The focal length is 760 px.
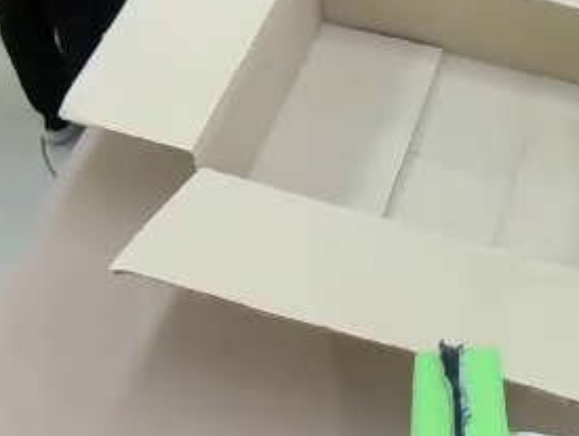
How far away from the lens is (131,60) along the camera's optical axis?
579 mm

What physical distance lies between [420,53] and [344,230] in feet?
0.908

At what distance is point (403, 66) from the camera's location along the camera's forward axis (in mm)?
699

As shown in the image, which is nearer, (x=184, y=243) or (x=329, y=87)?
(x=184, y=243)

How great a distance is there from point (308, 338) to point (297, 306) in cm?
15.9

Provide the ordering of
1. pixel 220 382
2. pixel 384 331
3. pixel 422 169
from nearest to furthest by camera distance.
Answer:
pixel 384 331 < pixel 220 382 < pixel 422 169

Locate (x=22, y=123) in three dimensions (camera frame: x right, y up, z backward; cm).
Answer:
(-67.5, 22.8, -182.6)

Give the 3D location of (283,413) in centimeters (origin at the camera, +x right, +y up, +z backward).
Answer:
(-0.7, -14.4, -55.2)

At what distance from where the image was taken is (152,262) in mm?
437

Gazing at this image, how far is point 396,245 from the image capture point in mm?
491

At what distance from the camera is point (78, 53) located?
1.451 m

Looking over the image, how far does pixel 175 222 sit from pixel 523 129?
13.38 inches

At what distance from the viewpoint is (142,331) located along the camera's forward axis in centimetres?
59.0

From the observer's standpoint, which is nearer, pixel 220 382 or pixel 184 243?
pixel 184 243

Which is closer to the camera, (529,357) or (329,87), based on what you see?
(529,357)

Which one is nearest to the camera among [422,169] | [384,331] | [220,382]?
[384,331]

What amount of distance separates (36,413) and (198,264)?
225 mm

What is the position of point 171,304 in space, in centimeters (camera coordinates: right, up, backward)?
(-9.5, -6.8, -60.0)

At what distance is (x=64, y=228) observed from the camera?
2.099 ft

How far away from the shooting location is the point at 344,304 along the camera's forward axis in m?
0.439

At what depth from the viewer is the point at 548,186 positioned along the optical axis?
624mm

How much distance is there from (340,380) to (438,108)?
0.266 m

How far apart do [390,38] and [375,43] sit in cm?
1.5
